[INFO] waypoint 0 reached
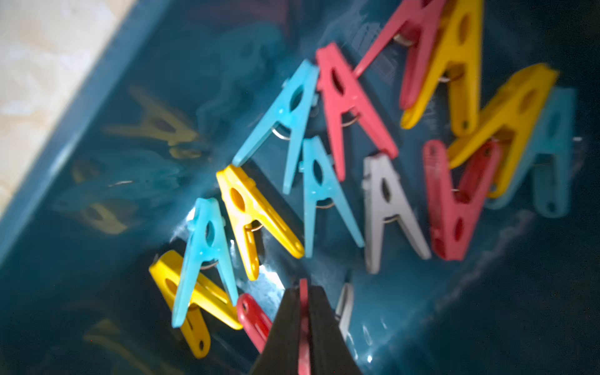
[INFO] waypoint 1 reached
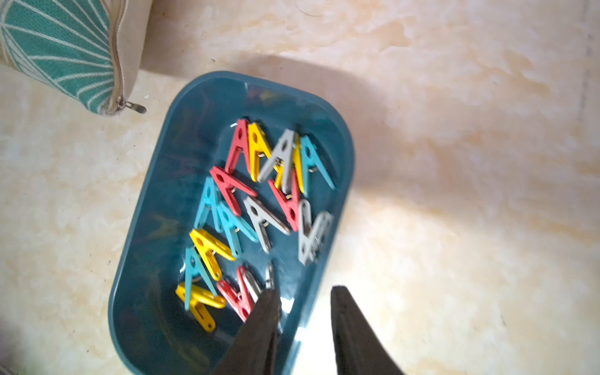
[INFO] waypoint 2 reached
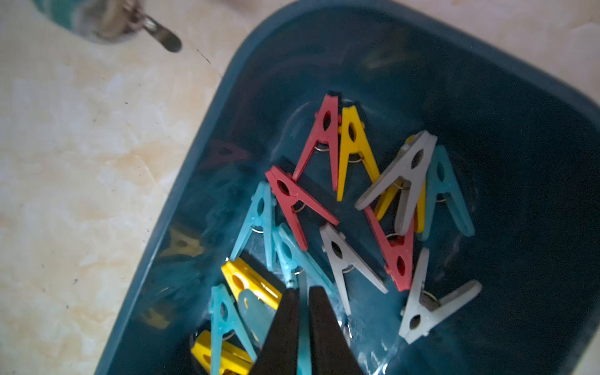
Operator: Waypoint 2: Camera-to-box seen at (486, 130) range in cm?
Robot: Close to 10.7 cm.
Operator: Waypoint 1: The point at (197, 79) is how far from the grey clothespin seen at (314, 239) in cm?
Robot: Close to 17.0 cm.
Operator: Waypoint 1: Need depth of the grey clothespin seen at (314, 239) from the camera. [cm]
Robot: Looks like 20.1 cm.
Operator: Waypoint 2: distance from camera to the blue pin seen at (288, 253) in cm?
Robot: Roughly 14.2 cm.
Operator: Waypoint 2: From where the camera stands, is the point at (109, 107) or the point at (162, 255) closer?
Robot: Closer: the point at (162, 255)
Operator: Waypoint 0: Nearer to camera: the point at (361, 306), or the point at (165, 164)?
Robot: Should be the point at (165, 164).
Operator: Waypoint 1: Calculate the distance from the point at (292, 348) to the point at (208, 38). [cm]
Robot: They're about 32.0 cm apart.
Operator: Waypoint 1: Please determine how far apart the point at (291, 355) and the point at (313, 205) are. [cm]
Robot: That's roughly 11.6 cm.
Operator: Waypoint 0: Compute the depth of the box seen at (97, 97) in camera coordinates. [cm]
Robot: The camera is 5.0 cm from the box seen at (97, 97).
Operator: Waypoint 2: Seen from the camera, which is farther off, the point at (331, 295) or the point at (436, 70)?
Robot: The farther one is the point at (331, 295).
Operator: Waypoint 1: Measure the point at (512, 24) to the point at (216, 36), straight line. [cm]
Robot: 30.9 cm or so.
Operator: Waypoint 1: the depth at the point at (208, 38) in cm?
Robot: About 26.1 cm.
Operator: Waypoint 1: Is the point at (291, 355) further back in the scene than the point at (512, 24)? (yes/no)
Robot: No.
